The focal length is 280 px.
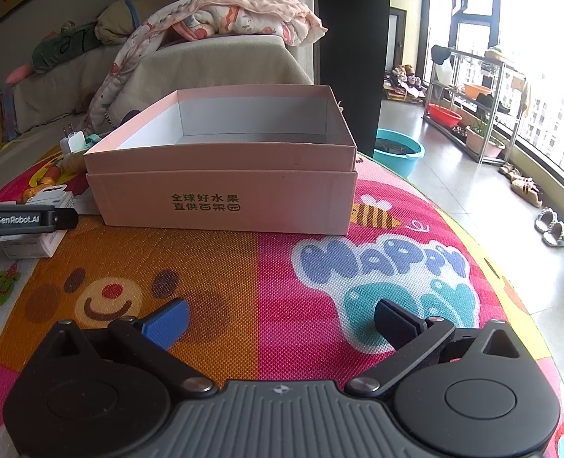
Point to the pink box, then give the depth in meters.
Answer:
[224, 190], 0.180 meters

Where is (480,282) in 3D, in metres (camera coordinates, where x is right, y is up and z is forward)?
(0.156, -0.041, 0.180)

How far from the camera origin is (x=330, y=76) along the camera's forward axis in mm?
843

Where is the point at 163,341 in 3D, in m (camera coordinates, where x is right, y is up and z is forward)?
(-0.045, -0.043, 0.095)

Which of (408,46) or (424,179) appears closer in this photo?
(424,179)

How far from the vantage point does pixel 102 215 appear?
7.95 inches

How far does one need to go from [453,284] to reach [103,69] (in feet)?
4.165

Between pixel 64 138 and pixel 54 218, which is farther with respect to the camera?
pixel 64 138

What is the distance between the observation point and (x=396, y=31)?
2627 millimetres

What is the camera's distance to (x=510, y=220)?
1122mm

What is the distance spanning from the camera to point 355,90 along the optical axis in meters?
0.899

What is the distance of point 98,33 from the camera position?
713 millimetres

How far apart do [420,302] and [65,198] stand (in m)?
0.296

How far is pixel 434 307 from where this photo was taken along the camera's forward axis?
0.496 ft

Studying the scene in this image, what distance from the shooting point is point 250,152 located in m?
0.165

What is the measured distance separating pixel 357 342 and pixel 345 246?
73 mm

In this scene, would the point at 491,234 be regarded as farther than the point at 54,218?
Yes

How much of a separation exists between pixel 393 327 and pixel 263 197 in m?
0.114
